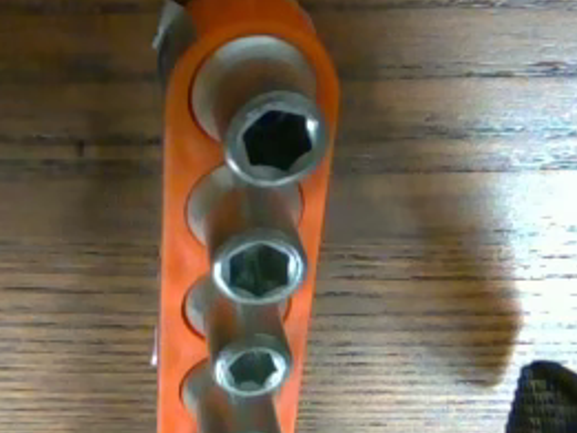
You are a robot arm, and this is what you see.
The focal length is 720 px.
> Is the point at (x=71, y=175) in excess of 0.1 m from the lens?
No
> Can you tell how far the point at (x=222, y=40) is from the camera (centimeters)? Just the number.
6.2
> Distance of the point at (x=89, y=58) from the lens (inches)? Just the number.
2.8
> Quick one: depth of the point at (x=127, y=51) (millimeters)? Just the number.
72
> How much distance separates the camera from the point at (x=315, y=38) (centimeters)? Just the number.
6.9
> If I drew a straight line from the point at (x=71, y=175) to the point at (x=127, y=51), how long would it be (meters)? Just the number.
0.017
